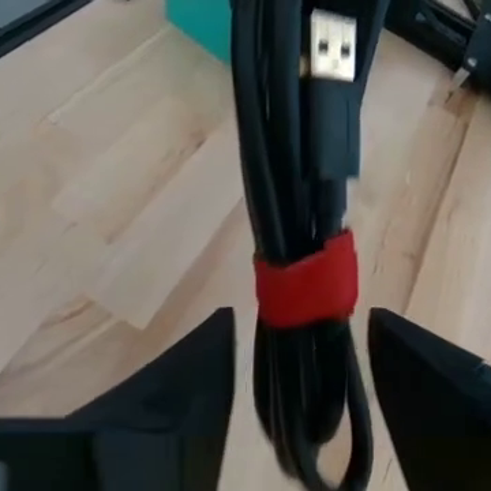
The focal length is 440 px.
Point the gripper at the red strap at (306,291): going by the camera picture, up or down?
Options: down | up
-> up
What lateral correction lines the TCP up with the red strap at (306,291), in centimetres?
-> 0.2 cm to the left.
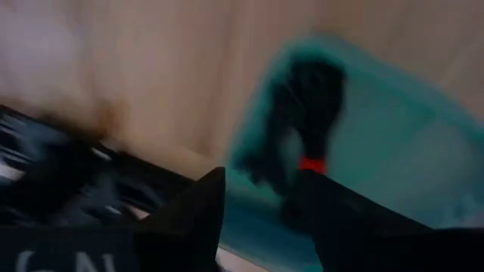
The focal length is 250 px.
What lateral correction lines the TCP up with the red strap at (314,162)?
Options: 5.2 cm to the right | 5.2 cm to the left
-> 5.2 cm to the right
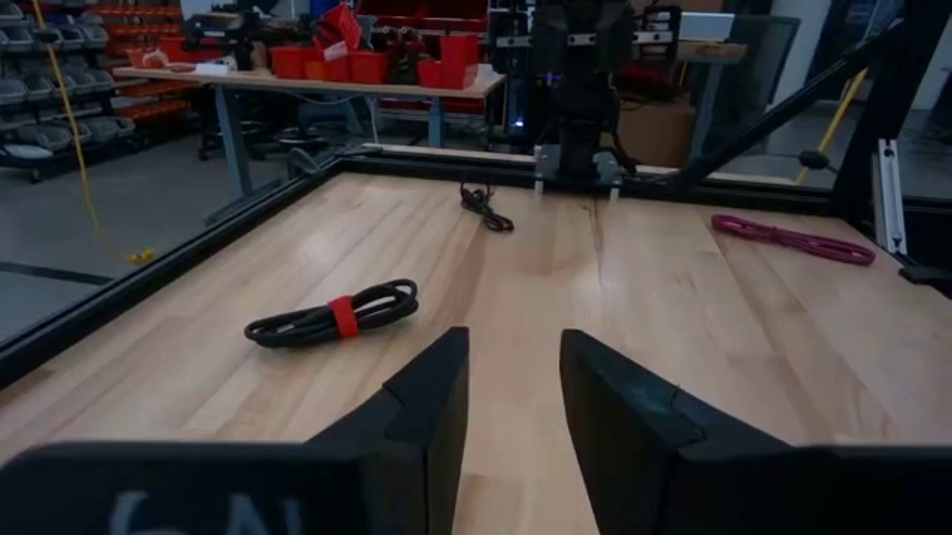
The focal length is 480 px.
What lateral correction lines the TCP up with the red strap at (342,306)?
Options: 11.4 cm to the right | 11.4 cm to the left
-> 11.4 cm to the left
